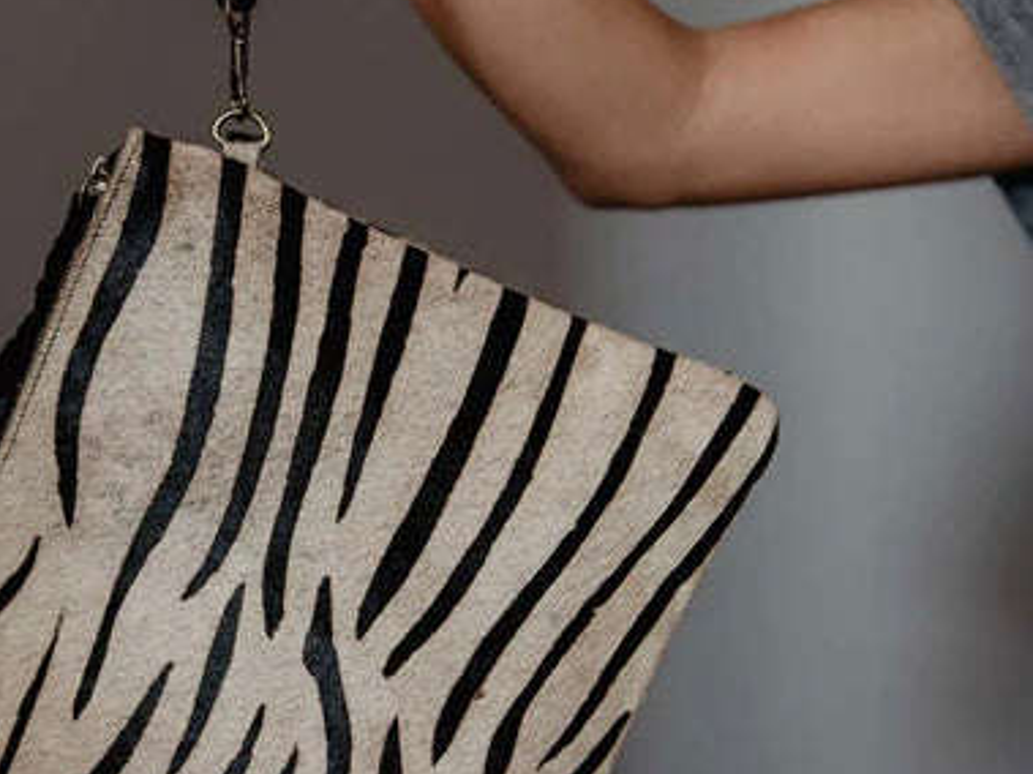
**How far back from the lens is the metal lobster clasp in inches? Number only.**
35

